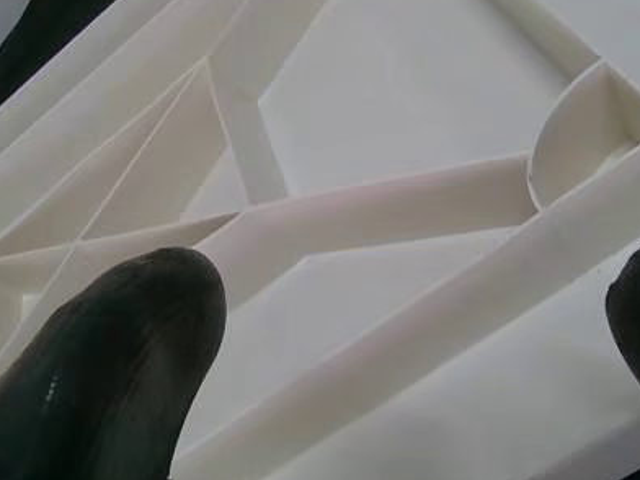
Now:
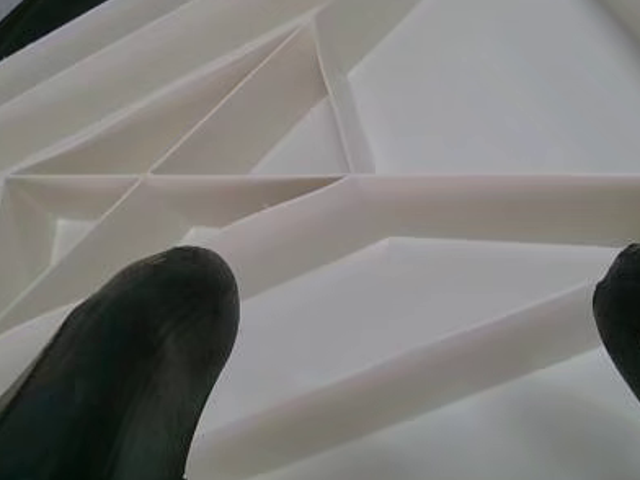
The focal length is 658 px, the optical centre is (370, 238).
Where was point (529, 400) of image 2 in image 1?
[433, 394]
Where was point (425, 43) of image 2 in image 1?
[321, 57]
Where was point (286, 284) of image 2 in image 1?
hidden
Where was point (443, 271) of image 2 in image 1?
[353, 281]
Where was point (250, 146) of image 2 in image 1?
[171, 193]
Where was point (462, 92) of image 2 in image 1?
[357, 99]
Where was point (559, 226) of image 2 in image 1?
[446, 217]
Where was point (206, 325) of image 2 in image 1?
on the gripper
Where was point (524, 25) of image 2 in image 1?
[406, 21]
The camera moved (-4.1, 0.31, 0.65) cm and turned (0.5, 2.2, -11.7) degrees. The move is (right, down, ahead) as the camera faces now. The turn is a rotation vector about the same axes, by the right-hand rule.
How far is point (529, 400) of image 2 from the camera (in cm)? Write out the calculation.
Match in image 1: (433, 394)
Lens distortion: small
Without the rotation = (433, 394) rotated by (-0.5, -2.2, 11.7) degrees = (374, 407)
Disparity in x = 374 − 529 = -155 px
Pixels from centre = 374 − 370 = 4 px
Depth = (focal length × move right − pixels from centre × move ahead) ÷ disparity = (658 × (-4.1) − 4 × 0.65) ÷ (-155) = (-2697.8 − 2.6) ÷ (-155) = -2700.4 ÷ (-155) = 17.4 cm
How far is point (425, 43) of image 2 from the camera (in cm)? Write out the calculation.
Match in image 1: (321, 57)
Lens distortion: small
Without the rotation = (321, 57) rotated by (-0.5, -2.2, 11.7) degrees = (333, 54)
Disparity in x = 333 − 425 = -92 px
Pixels from centre = 333 − 370 = -37 px
Depth = (focal length × move right − pixels from centre × move ahead) ÷ disparity = (658 × (-4.1) − (-37) × 0.65) ÷ (-92) = (-2697.8 − (-24.05)) ÷ (-92) = -2673.75 ÷ (-92) = 29.1 cm
